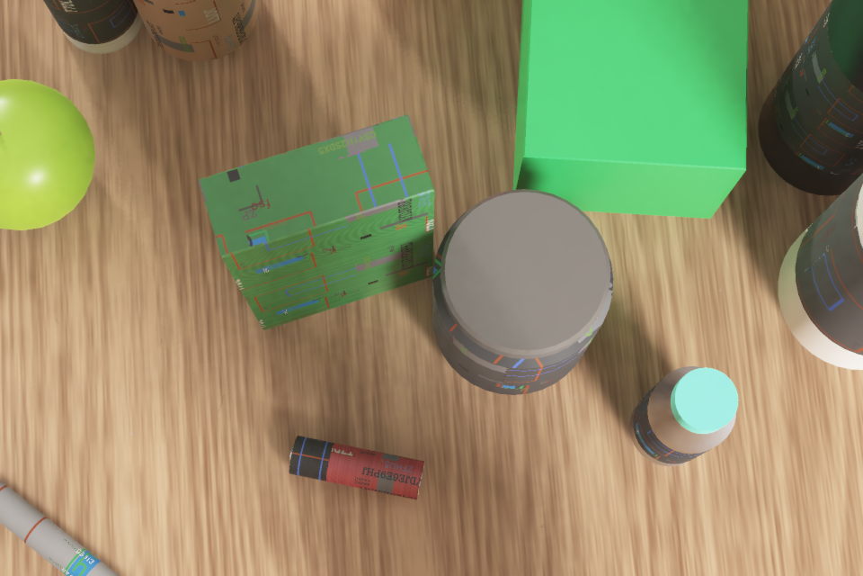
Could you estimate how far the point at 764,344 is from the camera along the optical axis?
82.5 cm

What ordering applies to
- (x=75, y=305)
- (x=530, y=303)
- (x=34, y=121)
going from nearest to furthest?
(x=530, y=303), (x=34, y=121), (x=75, y=305)

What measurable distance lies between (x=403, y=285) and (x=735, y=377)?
191 millimetres

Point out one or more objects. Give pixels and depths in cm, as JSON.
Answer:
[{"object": "battery", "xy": [356, 467], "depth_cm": 78.9}, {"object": "box", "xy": [325, 221], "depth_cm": 65.7}]

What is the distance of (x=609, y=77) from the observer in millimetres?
756

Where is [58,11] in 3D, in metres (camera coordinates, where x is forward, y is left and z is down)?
(0.803, 0.201, -0.149)

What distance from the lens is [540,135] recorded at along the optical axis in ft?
2.458

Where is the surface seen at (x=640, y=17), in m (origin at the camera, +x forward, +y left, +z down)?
(0.763, -0.107, -0.138)

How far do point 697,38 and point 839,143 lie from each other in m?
0.090

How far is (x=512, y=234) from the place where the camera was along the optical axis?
28.22 inches

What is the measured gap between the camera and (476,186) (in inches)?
33.21

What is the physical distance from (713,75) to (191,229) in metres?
0.299

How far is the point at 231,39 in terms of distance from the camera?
0.837 m

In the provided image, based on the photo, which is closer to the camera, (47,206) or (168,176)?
(47,206)

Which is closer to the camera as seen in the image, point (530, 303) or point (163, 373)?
point (530, 303)

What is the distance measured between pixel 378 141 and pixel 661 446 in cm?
22.2

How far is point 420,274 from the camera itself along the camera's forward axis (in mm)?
815

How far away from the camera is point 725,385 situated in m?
0.706
